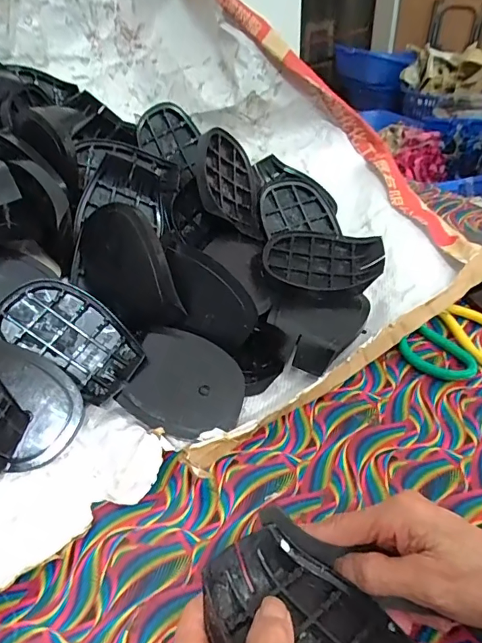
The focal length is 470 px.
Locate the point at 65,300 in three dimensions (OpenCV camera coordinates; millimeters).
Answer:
(-163, -20, 432)

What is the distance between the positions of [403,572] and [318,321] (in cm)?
24.7

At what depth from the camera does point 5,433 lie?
0.347 meters

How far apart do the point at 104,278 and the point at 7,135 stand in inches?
8.22

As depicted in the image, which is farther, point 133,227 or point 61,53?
point 61,53

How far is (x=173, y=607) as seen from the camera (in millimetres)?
303

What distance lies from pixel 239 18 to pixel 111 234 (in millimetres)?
353

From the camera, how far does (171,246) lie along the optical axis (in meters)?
0.429

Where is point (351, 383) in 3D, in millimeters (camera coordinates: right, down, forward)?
(105, 59, 442)

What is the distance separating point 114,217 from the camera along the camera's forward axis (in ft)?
1.416

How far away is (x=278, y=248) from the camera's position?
1.708 ft

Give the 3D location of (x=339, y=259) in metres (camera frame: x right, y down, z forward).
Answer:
(0.110, -0.069, 0.517)

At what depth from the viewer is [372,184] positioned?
632 mm

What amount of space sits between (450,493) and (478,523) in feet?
0.088

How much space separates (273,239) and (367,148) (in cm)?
25.8

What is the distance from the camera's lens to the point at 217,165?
1.734 ft

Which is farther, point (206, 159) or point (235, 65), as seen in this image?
point (235, 65)

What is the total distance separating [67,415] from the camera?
0.380 metres

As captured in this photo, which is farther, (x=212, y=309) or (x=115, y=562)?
(x=212, y=309)

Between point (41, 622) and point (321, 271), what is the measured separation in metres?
0.387

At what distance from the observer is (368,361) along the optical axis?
1.471 feet

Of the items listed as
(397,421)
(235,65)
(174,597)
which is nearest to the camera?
(174,597)

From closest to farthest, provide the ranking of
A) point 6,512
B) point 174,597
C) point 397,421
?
point 174,597 → point 6,512 → point 397,421
